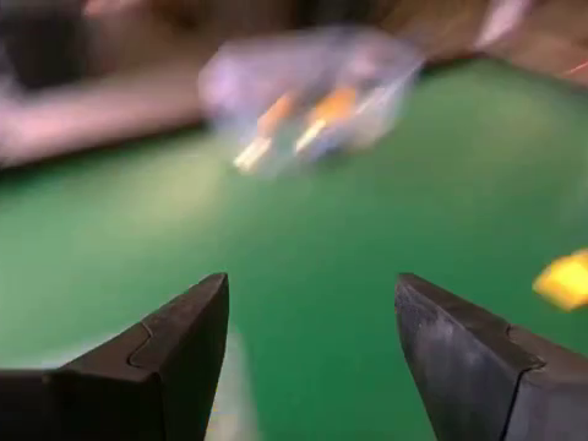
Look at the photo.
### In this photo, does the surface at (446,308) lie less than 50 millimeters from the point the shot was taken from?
nope

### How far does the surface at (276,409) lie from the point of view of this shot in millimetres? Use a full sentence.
The z-distance from the camera to the surface at (276,409) is 224 millimeters.

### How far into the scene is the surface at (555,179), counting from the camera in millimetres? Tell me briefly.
The surface at (555,179) sits 415 millimeters from the camera.

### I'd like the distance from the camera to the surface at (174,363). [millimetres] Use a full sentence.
The distance from the camera to the surface at (174,363) is 63 millimeters.

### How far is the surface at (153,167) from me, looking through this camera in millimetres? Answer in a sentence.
The distance between the camera and the surface at (153,167) comes out to 375 millimeters.

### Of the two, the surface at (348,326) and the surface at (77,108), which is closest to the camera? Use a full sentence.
Measured from the camera, the closer of the surface at (348,326) and the surface at (77,108) is the surface at (348,326).

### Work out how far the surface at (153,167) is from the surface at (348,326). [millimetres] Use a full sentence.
The 3D distance between the surface at (153,167) and the surface at (348,326) comes to 236 millimeters.

